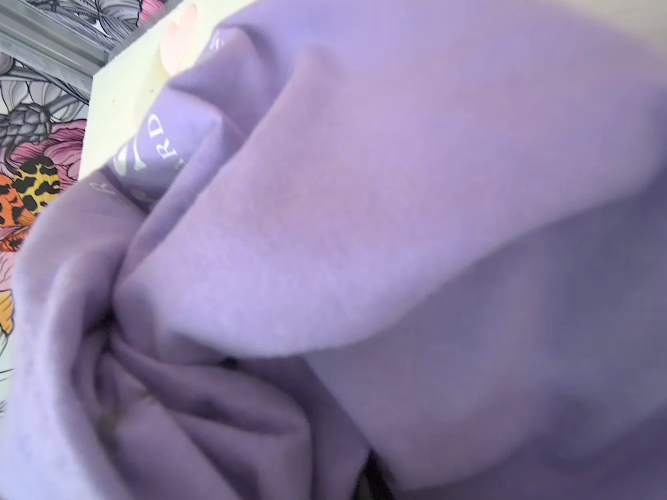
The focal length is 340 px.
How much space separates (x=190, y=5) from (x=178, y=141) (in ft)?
0.674

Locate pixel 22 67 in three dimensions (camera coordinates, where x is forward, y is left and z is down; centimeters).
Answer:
(35.2, 35.2, -19.3)

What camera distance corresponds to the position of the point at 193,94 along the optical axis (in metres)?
0.113

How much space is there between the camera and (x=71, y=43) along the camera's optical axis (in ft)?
1.210

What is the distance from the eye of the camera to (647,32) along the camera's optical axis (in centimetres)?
10.1

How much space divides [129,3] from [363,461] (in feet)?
1.395

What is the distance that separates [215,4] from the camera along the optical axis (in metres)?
0.231

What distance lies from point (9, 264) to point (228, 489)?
44.9 cm

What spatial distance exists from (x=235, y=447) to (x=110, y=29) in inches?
18.12

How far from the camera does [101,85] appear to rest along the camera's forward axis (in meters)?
0.344

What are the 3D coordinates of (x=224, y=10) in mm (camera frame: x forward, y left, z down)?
(224, 74, -147)

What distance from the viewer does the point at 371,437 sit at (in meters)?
0.074

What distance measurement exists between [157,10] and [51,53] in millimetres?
150

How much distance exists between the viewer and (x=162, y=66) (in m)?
0.264

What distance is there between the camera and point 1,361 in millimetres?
333

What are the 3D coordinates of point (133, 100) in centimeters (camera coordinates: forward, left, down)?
(29.0, 18.1, -12.5)

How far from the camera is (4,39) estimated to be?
1.090 ft

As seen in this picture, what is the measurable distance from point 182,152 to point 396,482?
0.353 ft
